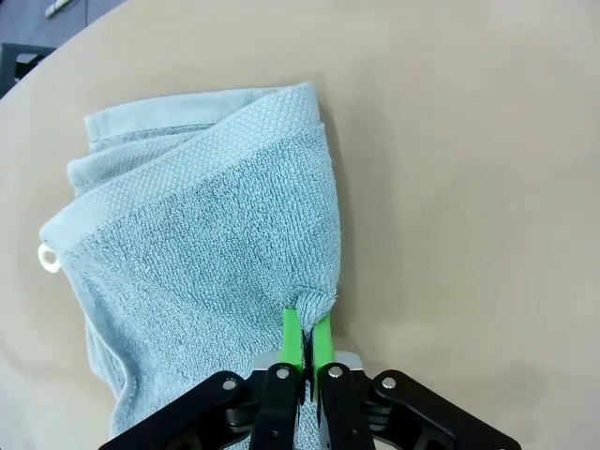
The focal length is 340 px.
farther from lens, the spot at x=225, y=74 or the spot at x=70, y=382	spot at x=70, y=382
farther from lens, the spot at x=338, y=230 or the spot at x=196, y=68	spot at x=196, y=68
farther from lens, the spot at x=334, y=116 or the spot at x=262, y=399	spot at x=334, y=116
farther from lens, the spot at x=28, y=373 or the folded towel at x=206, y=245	spot at x=28, y=373
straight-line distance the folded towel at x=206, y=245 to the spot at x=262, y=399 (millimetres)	82
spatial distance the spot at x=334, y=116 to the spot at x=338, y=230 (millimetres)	53
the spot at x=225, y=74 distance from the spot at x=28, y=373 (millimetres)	371
